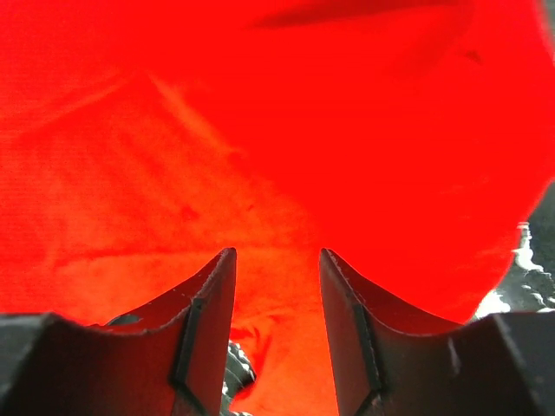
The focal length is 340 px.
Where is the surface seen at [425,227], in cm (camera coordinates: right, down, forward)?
(9.6, 1.0, 22.5)

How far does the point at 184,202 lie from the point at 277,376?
19.8 centimetres

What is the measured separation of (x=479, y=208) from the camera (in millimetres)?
208

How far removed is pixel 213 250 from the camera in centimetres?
28.2

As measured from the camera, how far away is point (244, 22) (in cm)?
19.2

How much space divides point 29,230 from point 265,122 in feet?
0.88

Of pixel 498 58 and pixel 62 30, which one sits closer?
pixel 498 58

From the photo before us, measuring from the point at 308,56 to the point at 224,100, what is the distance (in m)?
0.06

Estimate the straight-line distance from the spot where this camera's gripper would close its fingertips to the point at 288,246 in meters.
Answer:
0.11

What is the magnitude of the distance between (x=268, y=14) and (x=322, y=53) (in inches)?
1.45

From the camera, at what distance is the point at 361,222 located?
0.24 m

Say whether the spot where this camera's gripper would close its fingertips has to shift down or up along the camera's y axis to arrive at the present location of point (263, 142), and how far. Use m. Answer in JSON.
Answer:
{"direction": "up", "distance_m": 0.065}

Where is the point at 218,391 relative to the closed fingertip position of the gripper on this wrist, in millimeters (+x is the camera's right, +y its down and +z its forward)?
(-18, 39, -40)

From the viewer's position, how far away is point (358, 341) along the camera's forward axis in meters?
0.08

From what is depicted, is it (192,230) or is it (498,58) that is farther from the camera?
(192,230)

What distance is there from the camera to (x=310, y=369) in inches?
12.67

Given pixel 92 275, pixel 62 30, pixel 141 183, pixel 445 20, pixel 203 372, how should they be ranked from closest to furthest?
pixel 203 372, pixel 445 20, pixel 62 30, pixel 141 183, pixel 92 275

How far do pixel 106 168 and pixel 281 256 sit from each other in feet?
0.51

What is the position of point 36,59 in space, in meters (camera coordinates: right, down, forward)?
(-0.171, -0.107, 0.235)

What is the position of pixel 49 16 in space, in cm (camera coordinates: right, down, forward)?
(-15.1, -12.7, 21.9)

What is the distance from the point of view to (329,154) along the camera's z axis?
219 millimetres

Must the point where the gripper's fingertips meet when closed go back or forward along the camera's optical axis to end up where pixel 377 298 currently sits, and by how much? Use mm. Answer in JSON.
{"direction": "back", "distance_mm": 60}

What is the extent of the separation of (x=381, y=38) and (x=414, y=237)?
4.97 inches

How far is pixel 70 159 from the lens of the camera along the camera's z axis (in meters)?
0.27

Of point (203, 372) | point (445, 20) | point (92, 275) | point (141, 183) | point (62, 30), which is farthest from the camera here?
point (92, 275)

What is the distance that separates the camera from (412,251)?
0.772ft

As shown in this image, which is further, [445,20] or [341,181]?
[341,181]
